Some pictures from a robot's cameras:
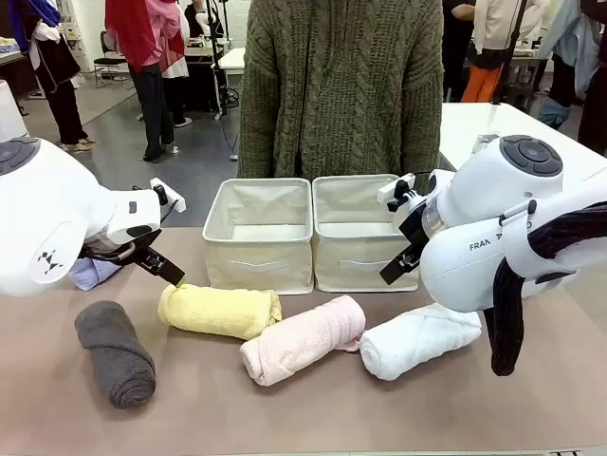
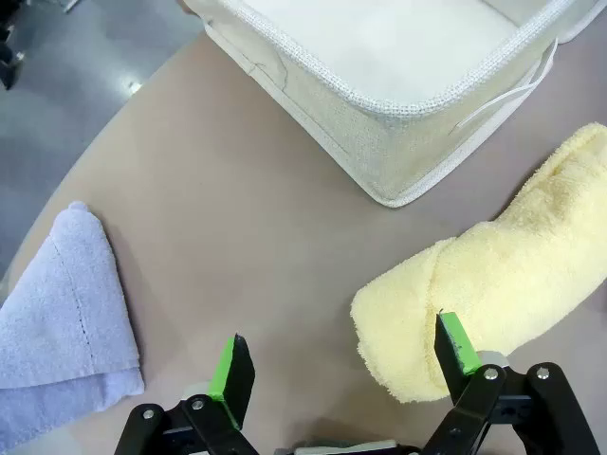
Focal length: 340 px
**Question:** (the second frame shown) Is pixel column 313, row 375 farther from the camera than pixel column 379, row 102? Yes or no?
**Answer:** yes

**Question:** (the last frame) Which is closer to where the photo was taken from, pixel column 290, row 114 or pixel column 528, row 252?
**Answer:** pixel column 528, row 252

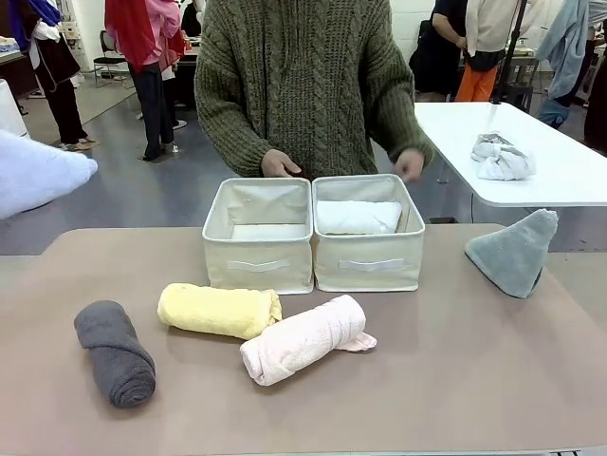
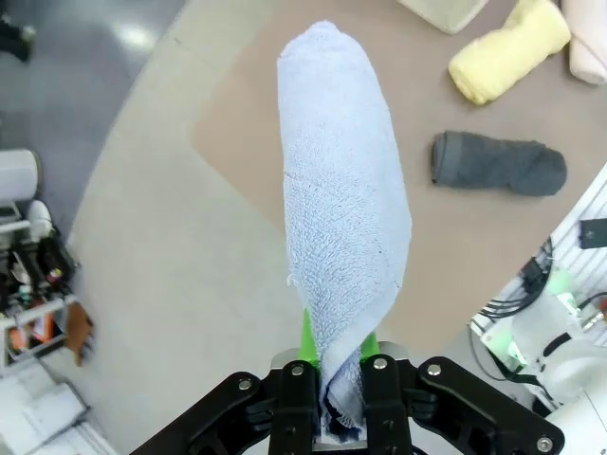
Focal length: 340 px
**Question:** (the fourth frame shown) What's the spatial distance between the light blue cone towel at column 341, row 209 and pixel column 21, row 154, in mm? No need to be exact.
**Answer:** 2905

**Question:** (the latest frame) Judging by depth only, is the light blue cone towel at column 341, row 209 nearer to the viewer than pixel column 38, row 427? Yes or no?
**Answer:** yes

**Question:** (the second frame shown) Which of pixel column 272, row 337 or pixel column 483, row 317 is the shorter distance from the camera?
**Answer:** pixel column 483, row 317

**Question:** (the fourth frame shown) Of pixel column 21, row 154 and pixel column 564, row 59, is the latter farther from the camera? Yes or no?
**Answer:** no

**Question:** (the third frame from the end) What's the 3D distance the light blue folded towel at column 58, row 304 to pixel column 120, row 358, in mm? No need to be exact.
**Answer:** 69

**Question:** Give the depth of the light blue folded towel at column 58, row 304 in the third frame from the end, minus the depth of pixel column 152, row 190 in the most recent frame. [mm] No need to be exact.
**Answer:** -1504

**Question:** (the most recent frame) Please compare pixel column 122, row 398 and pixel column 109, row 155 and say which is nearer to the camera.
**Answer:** pixel column 109, row 155

